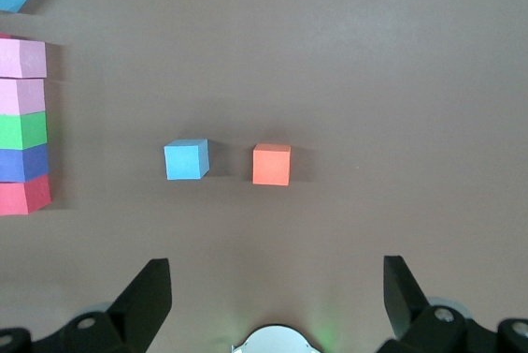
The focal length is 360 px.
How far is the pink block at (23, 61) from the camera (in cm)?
60.6
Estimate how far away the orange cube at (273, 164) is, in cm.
62.7
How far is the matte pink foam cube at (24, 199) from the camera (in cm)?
67.2
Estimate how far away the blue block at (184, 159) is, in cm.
63.4
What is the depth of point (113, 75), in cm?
65.6
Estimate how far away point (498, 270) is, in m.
0.71
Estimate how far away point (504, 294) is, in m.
0.72
